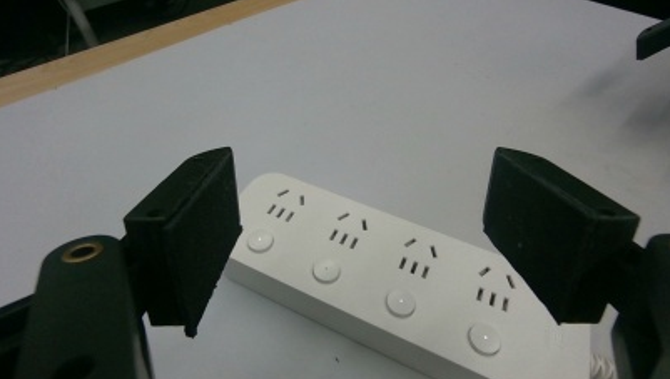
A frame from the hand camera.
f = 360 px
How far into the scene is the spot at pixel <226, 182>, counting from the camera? It's 0.100m away.
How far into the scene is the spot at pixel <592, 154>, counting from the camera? It's 0.298m away.
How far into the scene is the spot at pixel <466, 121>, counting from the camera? It's 0.328m away.
